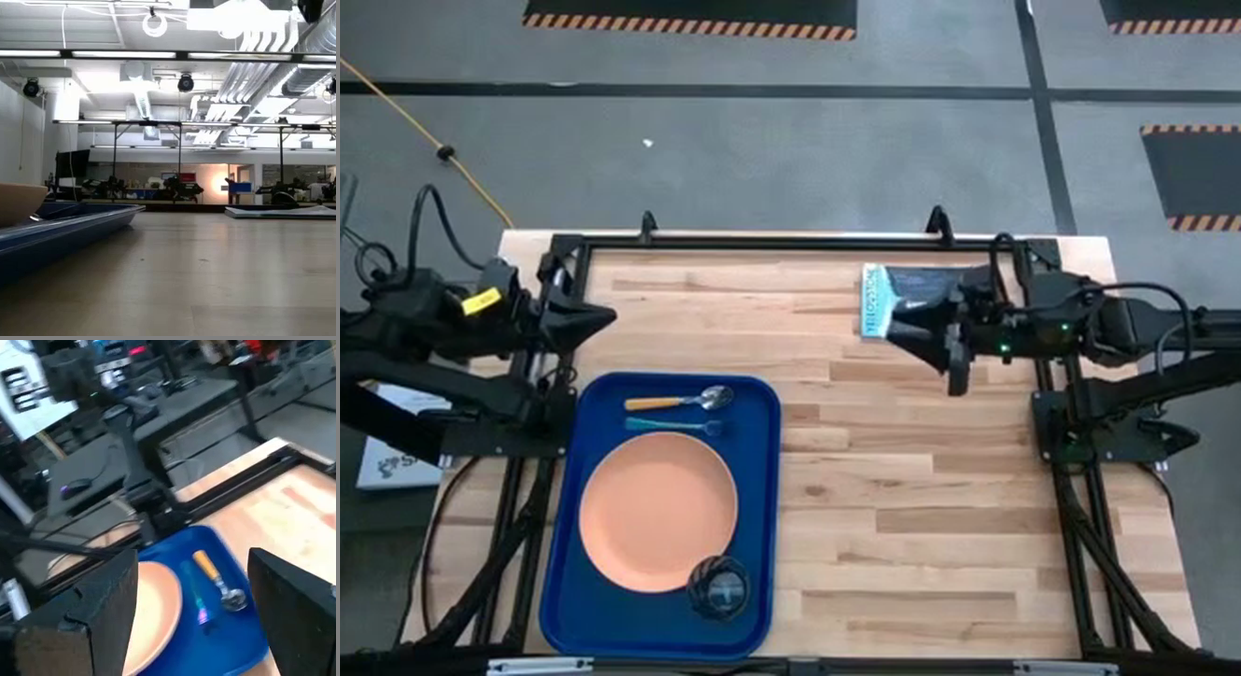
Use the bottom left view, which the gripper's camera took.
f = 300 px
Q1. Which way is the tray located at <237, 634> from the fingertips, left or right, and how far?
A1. right: 9.4 centimeters

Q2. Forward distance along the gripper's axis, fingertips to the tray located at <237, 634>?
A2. about 27.1 centimeters

